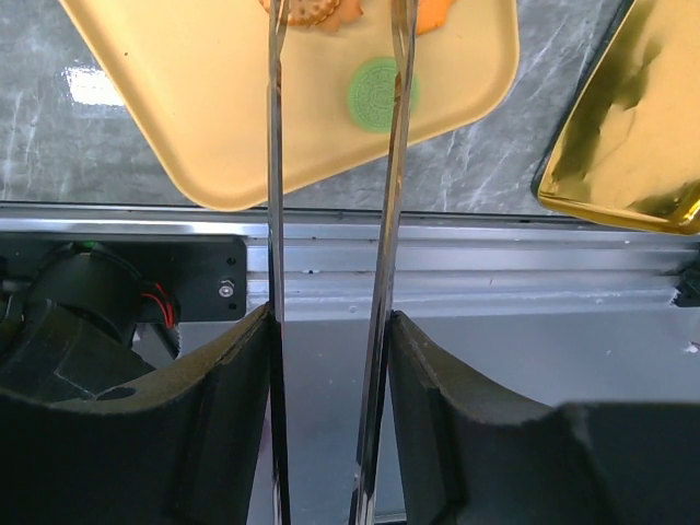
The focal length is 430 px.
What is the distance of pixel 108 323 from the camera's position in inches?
9.54

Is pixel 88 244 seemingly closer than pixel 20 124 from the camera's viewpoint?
No

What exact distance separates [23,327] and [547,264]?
36.6cm

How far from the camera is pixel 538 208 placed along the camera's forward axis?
1.097 ft

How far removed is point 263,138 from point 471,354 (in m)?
0.28

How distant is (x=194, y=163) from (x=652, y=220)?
36.6cm

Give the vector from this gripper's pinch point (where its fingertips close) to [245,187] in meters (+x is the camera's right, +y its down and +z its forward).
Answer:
(-0.061, -0.068, 0.128)

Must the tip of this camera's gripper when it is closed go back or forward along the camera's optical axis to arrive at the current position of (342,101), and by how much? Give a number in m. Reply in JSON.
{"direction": "forward", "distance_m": 0.109}

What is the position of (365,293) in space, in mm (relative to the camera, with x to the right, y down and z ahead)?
(14, 23, 348)

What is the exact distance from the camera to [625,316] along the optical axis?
42.7cm

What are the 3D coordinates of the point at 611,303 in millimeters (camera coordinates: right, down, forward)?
(256, 37, 413)

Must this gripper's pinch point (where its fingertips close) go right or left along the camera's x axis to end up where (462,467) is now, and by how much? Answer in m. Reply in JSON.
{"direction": "right", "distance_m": 0.021}

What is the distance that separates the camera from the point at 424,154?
292 millimetres

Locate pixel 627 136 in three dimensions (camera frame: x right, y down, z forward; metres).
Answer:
(0.205, -0.095, 0.312)

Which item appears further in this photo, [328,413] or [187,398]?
[328,413]

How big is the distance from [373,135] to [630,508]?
0.861ft

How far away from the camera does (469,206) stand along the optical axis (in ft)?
1.06

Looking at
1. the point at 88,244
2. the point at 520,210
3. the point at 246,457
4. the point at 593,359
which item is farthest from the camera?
the point at 593,359

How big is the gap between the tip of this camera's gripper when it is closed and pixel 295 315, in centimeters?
20.1

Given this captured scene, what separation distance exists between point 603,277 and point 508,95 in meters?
0.21

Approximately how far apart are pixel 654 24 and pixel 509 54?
0.333ft

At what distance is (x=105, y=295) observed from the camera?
0.25m

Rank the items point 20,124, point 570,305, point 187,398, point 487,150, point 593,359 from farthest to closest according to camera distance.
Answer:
point 593,359 → point 570,305 → point 487,150 → point 20,124 → point 187,398

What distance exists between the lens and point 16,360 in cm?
16.8

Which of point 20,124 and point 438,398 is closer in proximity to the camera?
point 438,398

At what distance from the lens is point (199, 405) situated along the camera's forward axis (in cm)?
7.5

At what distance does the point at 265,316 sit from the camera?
0.429 feet
